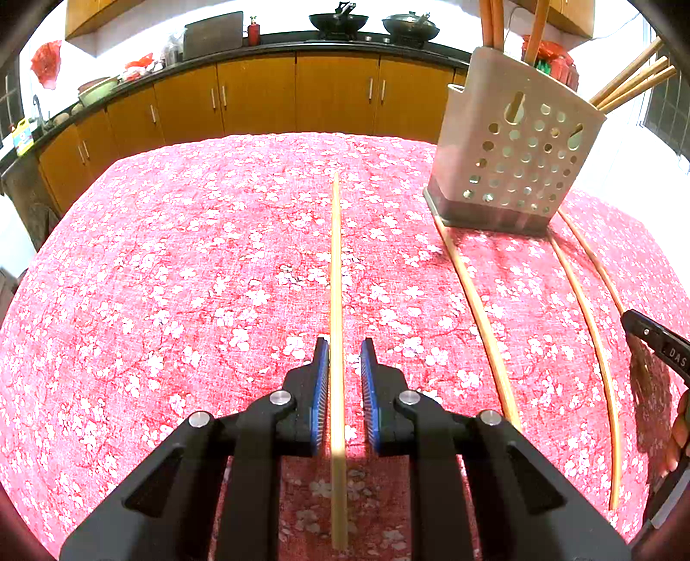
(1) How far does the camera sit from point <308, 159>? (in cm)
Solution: 26.0 cm
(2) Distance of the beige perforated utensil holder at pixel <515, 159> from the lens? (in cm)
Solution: 15.3 cm
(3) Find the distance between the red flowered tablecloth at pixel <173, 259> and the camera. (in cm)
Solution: 16.2 cm
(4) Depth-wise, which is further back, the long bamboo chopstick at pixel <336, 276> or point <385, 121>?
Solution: point <385, 121>
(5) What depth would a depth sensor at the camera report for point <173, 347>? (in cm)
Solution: 12.2 cm
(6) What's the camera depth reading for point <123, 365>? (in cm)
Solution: 11.0 cm
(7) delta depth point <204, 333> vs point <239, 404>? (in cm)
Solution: 2.1 cm
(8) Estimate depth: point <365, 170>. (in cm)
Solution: 24.9 cm
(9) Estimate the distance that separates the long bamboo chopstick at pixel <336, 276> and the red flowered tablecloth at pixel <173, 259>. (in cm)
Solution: 11.9 cm
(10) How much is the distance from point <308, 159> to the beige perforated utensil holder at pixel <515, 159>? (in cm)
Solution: 20.0 cm
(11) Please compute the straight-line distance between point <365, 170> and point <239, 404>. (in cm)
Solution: 22.9 cm
